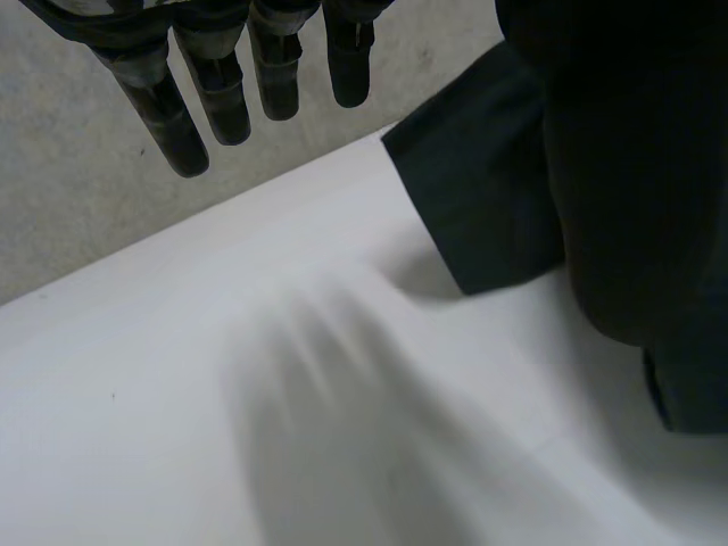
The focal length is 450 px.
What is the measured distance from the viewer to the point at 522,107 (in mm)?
207

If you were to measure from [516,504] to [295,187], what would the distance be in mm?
478

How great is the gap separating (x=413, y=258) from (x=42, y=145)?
47.6 cm

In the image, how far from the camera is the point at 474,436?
0.178m

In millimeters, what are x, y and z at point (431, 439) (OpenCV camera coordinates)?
(27, 67, 184)

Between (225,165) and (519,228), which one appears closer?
(519,228)

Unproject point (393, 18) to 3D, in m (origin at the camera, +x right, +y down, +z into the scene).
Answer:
(0.039, -0.363, 0.623)

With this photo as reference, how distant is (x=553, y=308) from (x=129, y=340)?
1.025 ft

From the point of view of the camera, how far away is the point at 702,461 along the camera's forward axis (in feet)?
0.464

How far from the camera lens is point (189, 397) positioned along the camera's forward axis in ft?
0.870

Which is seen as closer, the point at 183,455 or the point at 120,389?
the point at 183,455

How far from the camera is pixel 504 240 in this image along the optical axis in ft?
0.767

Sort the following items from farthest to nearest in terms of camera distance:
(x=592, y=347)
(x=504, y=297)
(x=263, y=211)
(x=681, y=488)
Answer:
(x=263, y=211) → (x=504, y=297) → (x=592, y=347) → (x=681, y=488)

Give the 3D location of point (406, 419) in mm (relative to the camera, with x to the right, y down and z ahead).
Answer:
(18, 63, 198)

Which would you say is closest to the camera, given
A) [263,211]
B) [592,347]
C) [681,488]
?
[681,488]

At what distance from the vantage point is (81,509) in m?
0.219

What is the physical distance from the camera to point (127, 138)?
1.791ft

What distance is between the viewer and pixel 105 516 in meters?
0.210

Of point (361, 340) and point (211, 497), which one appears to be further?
point (361, 340)

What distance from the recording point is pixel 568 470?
0.153 m

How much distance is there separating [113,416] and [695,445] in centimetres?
29.6

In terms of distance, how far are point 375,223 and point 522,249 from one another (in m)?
0.168

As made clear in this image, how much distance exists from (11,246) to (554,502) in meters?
0.637
